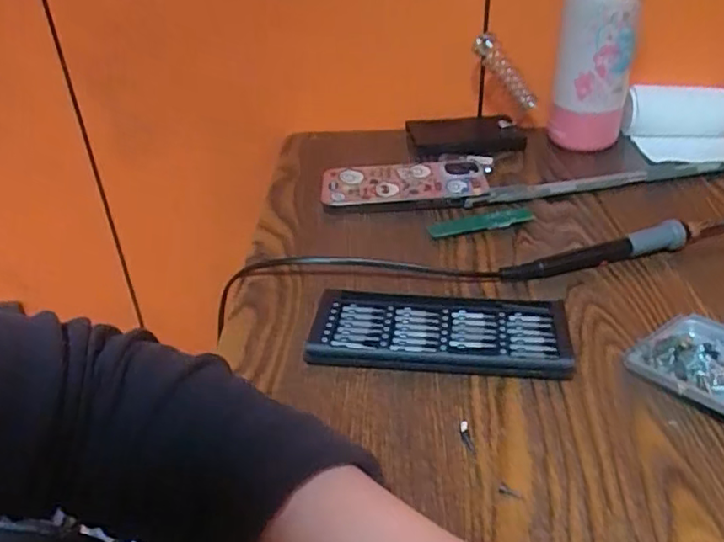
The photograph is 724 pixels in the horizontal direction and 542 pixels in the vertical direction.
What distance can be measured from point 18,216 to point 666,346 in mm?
852

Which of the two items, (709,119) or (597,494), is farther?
(709,119)

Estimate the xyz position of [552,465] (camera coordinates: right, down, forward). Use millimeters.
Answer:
(93, 96, 295)

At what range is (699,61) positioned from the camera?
0.572 meters

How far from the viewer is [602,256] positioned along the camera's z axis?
424 mm

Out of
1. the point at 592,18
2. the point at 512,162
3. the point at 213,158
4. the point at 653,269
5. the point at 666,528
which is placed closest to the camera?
the point at 666,528

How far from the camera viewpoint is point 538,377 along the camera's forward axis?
0.341 m

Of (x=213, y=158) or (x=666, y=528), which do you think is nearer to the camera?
(x=666, y=528)

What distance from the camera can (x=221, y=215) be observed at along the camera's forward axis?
0.844 m

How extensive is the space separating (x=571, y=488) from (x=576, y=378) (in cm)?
7.1

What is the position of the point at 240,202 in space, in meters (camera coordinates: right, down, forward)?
(-0.156, -0.089, 0.809)

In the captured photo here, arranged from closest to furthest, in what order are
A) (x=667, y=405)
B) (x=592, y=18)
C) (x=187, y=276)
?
1. (x=667, y=405)
2. (x=592, y=18)
3. (x=187, y=276)

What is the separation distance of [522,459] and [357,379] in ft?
0.344

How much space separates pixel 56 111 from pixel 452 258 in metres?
0.542

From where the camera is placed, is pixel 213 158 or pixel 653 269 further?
pixel 213 158

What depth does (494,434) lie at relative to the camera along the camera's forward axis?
316 millimetres

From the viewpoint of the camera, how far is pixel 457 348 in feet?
1.157

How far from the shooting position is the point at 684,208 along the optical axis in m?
0.522

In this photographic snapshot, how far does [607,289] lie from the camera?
0.413m

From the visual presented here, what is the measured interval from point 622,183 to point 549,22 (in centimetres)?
38.4

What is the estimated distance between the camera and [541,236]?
46.9cm

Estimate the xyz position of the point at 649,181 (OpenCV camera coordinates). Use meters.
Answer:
(0.249, -0.078, 0.517)

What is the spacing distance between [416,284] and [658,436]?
0.190m
